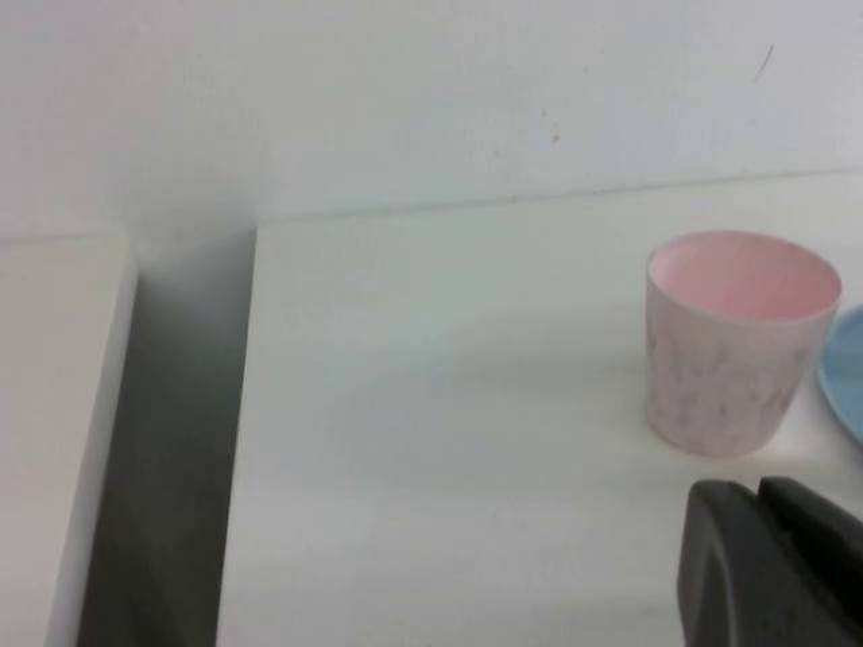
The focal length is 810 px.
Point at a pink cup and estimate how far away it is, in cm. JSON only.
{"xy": [738, 340], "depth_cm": 31.6}
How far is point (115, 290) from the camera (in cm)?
52.9
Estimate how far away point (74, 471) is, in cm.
38.9
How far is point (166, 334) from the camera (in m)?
0.633
